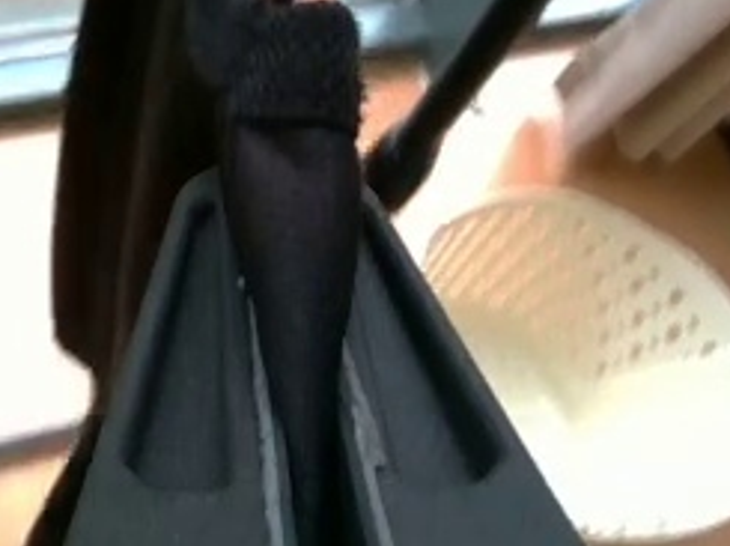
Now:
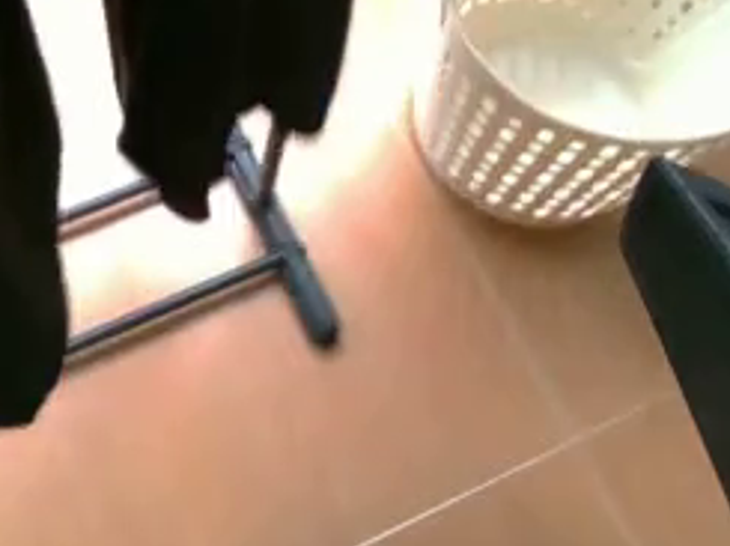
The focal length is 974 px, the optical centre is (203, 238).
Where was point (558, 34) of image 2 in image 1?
[502, 335]
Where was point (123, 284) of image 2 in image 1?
out of view
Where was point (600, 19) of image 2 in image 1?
[547, 334]
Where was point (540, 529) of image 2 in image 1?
out of view
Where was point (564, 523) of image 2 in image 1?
out of view
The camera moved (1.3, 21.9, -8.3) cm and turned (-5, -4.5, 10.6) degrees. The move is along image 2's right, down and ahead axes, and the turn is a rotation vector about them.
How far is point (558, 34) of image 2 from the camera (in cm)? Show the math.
In image 1: (502, 335)
Lens distortion: small
With the camera's turn undone = (502, 335) rotated by (5, 4.5, -10.6) degrees = (592, 186)
Parallax in y = 186 - 34 = 152 px
Pixels from centre = 186 - 238 = -52 px
Depth = (focal length · move down - pixels from centre · move ahead) / parallax = (974 · 21.9 - (-52) · (-8.3)) / 152 = (21330.6 - 431.6) / 152 = 20899 / 152 = 137.5 cm
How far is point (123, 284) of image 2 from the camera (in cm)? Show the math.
In image 1: out of view, so can't triangulate
Depth by eye ≈ 124.9 cm
